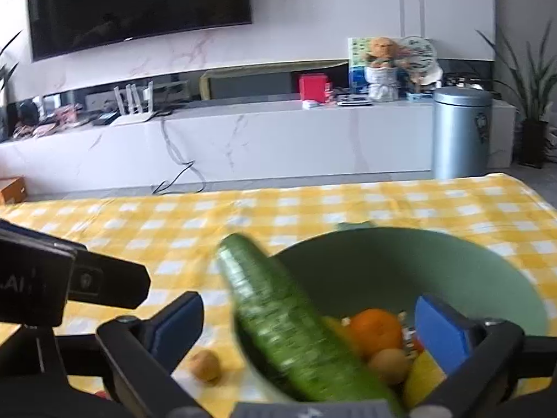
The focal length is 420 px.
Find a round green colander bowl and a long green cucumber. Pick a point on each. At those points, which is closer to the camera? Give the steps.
Round green colander bowl: pixel (504, 281), depth ≈ 27.0 cm
Long green cucumber: pixel (300, 331), depth ≈ 20.7 cm
Depths: 20.7 < 27.0
Closer to the camera: long green cucumber
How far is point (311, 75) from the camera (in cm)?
188.4
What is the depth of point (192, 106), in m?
1.930
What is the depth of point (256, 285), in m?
0.228
